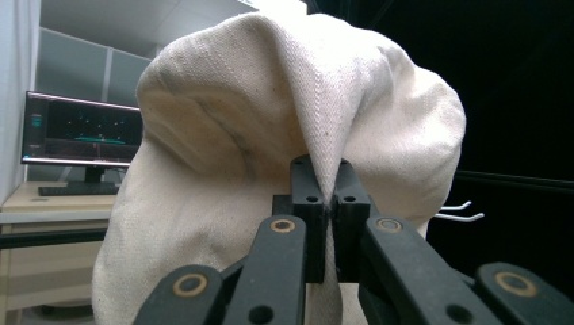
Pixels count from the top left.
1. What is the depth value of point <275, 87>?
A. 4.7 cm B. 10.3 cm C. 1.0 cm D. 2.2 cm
B
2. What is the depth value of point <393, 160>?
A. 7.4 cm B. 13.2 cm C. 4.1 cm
B
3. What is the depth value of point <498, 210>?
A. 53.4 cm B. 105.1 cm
B
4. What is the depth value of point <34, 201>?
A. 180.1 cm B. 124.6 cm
B
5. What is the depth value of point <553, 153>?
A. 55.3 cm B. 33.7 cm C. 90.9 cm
C
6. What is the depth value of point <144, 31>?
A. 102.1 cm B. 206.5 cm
B
